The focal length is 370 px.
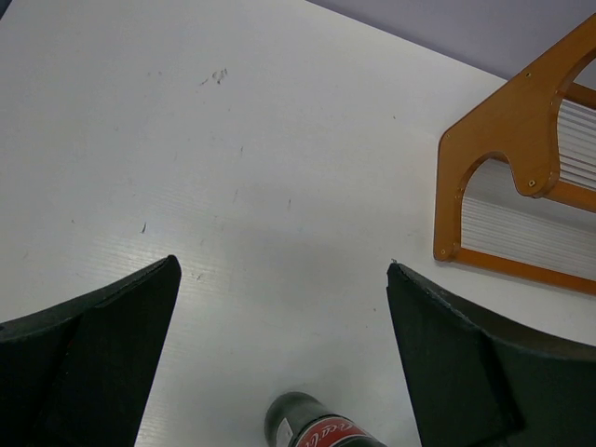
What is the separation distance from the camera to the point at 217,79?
45.9cm

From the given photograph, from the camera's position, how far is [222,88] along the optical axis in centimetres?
45.7

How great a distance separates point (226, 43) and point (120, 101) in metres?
0.158

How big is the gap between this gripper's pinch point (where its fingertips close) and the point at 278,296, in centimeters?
26.7

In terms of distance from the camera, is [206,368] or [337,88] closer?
[206,368]

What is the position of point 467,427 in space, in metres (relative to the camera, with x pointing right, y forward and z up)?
(0.038, 0.080, -0.045)

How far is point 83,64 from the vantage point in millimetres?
420

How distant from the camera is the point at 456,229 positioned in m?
0.448

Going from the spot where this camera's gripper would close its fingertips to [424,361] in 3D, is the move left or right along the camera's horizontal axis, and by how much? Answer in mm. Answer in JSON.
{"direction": "right", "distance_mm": 43}

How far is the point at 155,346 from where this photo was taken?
127 millimetres

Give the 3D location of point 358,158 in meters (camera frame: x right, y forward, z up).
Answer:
(0.081, 0.482, 0.089)

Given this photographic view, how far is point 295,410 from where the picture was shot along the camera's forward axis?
318 millimetres

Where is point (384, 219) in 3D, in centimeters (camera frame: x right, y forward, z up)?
(11.2, 46.8, 0.8)

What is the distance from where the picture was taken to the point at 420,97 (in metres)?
0.536

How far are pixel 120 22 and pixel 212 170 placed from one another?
0.223 meters

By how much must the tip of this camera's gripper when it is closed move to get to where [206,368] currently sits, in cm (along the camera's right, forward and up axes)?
(-8.7, 22.2, -12.8)

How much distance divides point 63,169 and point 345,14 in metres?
0.441

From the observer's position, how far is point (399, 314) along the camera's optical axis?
5.24 inches

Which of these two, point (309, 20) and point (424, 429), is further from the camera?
point (309, 20)

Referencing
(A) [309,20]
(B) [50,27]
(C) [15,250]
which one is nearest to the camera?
(C) [15,250]

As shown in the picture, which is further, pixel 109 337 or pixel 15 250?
pixel 15 250

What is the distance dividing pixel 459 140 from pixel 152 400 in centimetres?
46.9

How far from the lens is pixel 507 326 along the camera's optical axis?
0.084 metres

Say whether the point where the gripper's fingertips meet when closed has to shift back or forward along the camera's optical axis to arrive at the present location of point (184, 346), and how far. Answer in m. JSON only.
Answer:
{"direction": "forward", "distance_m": 0.222}

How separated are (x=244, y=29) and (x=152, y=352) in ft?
1.570

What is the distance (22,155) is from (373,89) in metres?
0.438

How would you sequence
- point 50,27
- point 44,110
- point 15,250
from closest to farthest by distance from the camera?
point 15,250 → point 44,110 → point 50,27
